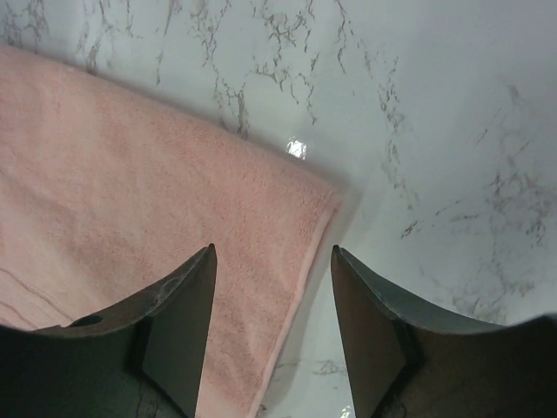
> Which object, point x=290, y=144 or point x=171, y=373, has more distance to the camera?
Point x=290, y=144.
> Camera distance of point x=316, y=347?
23.1 cm.
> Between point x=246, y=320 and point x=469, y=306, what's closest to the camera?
Point x=469, y=306.
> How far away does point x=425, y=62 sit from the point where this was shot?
17.7 cm.
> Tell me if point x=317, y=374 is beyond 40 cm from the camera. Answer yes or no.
No.
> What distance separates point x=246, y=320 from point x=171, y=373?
16.3 cm.
